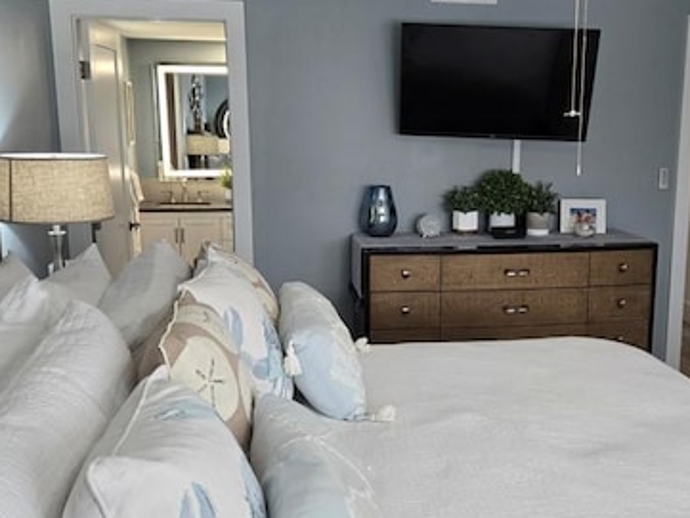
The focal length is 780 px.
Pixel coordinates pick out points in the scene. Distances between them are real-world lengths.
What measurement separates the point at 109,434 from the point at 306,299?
1.30 m

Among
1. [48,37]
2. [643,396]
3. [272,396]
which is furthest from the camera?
[48,37]

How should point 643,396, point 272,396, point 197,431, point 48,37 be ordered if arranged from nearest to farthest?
1. point 197,431
2. point 272,396
3. point 643,396
4. point 48,37

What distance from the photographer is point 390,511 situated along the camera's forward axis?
160 cm

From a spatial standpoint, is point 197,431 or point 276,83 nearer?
point 197,431

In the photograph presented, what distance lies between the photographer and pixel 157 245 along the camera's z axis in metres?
2.52

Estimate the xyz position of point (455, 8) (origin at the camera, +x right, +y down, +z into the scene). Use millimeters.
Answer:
(588, -1320, 4094)

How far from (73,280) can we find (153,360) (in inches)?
35.5

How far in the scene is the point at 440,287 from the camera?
3799 mm

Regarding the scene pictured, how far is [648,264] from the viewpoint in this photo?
387cm

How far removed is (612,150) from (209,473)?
3.70 meters

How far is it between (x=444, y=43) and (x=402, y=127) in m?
0.47

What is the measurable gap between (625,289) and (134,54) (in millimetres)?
4298

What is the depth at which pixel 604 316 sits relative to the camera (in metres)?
3.90

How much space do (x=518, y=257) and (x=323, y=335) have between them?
190cm

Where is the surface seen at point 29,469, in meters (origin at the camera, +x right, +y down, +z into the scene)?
(-0.41, 0.28, 1.07)

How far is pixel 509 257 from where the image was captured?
3.80 meters

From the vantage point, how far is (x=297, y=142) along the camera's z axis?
13.5ft

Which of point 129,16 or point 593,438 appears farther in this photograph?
point 129,16

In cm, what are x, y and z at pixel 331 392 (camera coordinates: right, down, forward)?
(-3, 36, 209)

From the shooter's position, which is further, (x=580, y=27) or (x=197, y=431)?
(x=580, y=27)

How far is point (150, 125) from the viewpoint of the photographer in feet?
21.2

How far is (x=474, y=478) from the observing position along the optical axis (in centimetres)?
173
